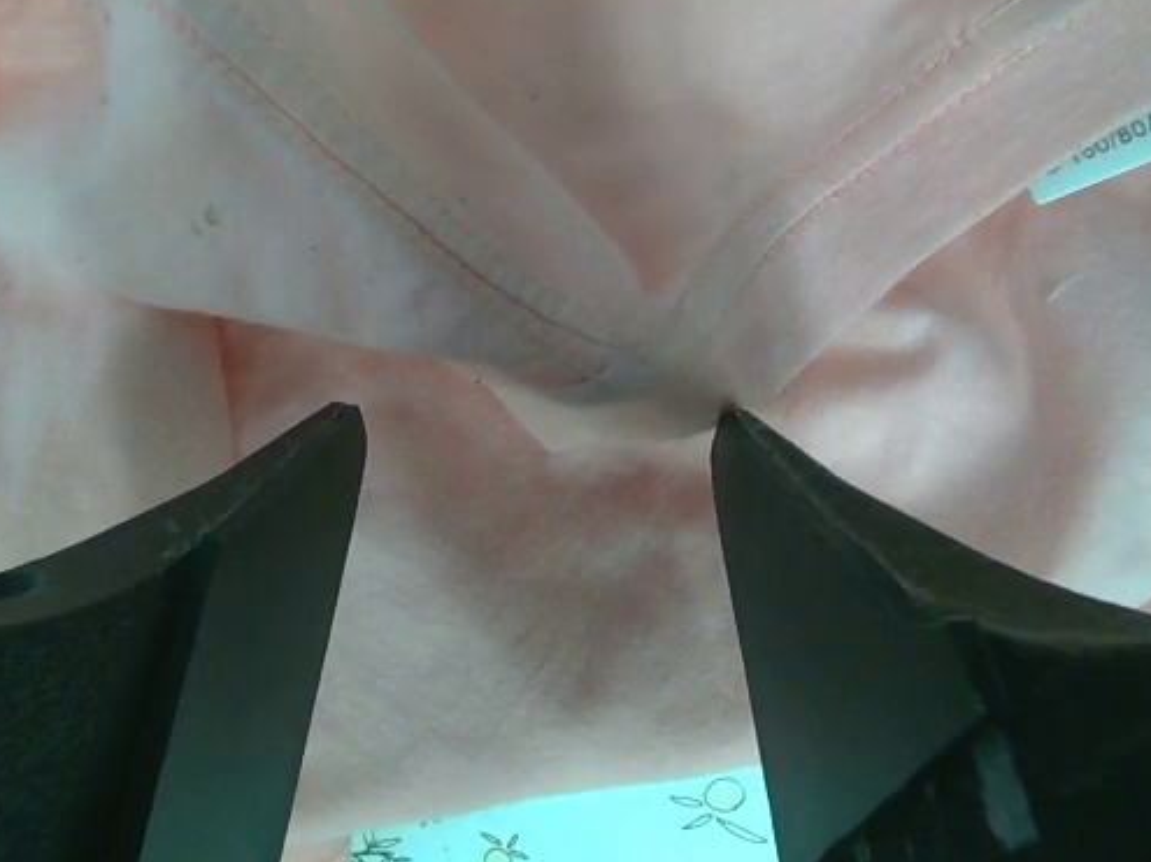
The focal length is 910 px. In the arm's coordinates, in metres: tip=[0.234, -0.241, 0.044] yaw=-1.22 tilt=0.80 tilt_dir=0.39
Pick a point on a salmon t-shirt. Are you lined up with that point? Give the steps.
Salmon t-shirt: pixel (547, 110)
Going straight down, the gripper lands at: (530, 423)
Offset right in the picture: about 0.002 m
Offset up in the picture: about 0.056 m
Picture right, in the arm's axes = (cos(yaw), sin(yaw)) = (cos(-1.22), sin(-1.22)) = (0.344, -0.939)
Picture up, in the arm's axes = (-sin(yaw), cos(yaw)) = (0.939, 0.344)
Move = offset right * picture right + offset up * picture up = 0.002 * (0.344, -0.939) + 0.056 * (0.939, 0.344) = (0.053, 0.017) m
Target = tip + move = (0.234, -0.241) + (0.053, 0.017) = (0.287, -0.224) m
Length of the move = sqrt(0.053^2 + 0.017^2) = 0.056 m
Lined up (within 0.02 m)? 0.056 >= 0.02, so no
